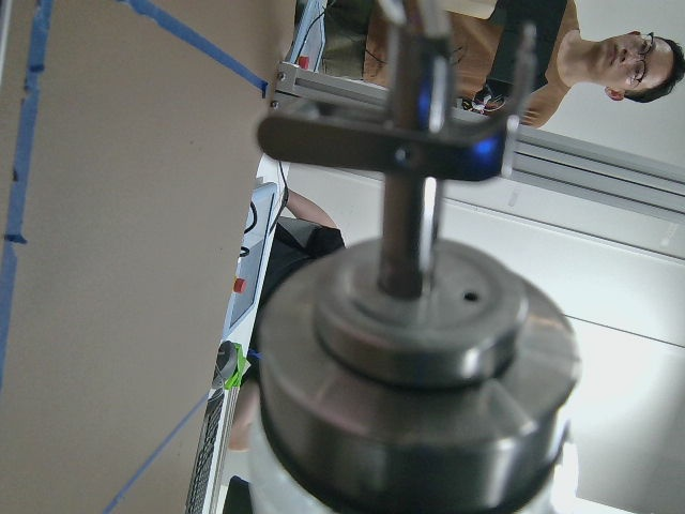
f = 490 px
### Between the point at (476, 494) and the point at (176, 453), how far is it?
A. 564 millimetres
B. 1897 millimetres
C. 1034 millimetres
A. 564 millimetres

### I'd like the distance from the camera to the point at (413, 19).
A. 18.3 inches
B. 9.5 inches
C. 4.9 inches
C. 4.9 inches

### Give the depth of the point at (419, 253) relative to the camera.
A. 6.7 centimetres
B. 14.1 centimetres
B. 14.1 centimetres

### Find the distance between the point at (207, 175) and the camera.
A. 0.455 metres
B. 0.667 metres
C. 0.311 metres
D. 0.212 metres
A. 0.455 metres

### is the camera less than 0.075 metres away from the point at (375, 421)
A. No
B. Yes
A. No

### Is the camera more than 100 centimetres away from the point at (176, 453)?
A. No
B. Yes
A. No

